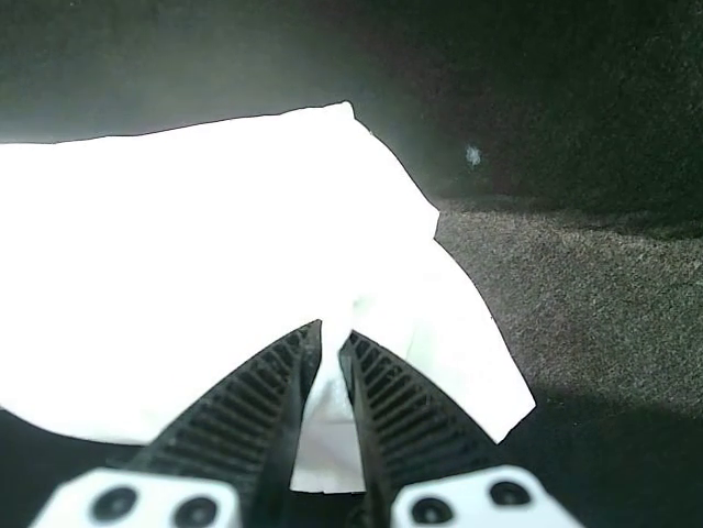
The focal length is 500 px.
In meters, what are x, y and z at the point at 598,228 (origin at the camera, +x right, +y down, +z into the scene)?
(0.102, -0.012, 0.202)

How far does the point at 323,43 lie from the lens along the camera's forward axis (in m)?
0.19

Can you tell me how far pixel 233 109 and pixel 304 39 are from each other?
3.9 centimetres

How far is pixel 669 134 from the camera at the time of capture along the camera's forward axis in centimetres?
19.8

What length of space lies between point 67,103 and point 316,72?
3.87 inches

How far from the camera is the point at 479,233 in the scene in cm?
20.2

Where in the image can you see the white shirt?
(220, 242)

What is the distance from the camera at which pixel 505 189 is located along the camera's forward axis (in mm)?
201

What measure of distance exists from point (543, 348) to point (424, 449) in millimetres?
136

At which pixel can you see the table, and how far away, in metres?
(593, 297), 0.206 metres

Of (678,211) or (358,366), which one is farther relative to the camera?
(678,211)

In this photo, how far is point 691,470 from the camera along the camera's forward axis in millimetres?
214

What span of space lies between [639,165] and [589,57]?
0.154 ft

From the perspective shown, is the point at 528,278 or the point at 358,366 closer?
the point at 358,366

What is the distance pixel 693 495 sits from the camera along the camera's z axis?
0.708ft

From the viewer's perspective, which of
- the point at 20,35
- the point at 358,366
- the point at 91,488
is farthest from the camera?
the point at 20,35

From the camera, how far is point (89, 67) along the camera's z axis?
0.19 meters

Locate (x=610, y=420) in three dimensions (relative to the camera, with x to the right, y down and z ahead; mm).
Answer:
(112, 69, 212)

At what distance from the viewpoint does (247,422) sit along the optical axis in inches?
3.78
